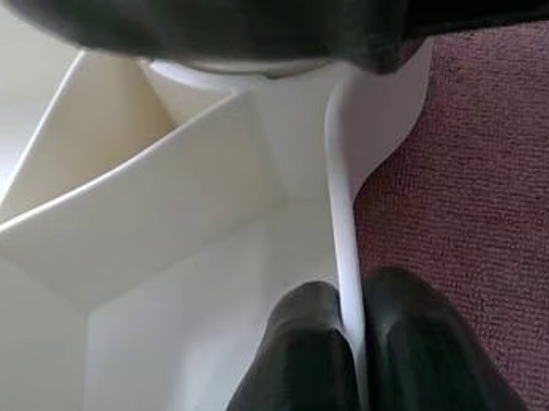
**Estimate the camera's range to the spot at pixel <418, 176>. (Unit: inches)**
Roughly 5.6 in from the viewpoint.

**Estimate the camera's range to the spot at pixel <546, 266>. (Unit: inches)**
Roughly 4.9 in from the viewpoint.

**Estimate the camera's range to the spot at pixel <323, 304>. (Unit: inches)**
Roughly 3.3 in from the viewpoint.

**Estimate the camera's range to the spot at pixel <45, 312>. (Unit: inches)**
Roughly 5.6 in from the viewpoint.

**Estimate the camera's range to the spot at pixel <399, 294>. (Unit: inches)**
Roughly 3.2 in from the viewpoint.

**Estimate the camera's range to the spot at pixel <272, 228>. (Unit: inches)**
Roughly 6.1 in from the viewpoint.

